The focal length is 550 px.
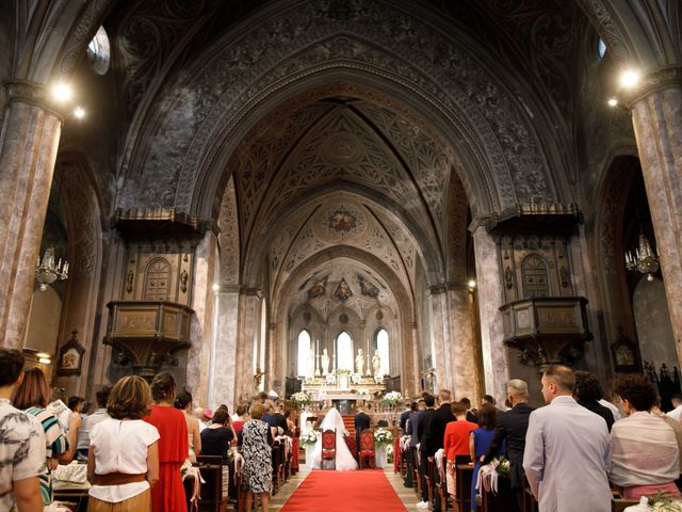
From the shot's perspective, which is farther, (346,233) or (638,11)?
(346,233)

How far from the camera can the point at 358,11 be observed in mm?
13758

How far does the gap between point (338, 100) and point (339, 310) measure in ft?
66.8

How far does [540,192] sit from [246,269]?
10.7 meters

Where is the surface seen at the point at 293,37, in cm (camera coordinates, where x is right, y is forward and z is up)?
(-118, 1360, 541)

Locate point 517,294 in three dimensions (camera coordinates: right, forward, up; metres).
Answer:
(3.75, 11.66, -0.83)

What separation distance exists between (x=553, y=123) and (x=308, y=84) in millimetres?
5955

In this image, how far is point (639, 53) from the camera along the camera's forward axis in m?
8.07

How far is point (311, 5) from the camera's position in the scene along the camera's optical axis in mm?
13758

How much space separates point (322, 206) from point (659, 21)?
16.4 meters

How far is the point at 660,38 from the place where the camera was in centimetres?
802

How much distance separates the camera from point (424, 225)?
19.6 m

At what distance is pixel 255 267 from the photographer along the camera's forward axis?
19547mm

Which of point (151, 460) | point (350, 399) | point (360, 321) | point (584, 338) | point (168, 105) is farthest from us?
point (360, 321)

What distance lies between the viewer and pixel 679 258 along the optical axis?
7.10 m

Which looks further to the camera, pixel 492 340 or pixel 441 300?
pixel 441 300

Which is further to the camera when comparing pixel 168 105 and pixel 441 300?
pixel 441 300

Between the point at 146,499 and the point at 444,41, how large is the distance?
1269cm

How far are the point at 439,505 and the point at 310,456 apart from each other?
25.5 ft

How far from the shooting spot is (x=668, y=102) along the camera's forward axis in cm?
761

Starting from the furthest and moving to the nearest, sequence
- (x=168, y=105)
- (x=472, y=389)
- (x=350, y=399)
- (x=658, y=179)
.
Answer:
1. (x=350, y=399)
2. (x=472, y=389)
3. (x=168, y=105)
4. (x=658, y=179)

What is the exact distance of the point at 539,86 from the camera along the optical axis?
12984 mm

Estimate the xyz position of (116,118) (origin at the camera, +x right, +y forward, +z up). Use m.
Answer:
(-5.26, 12.85, 3.21)
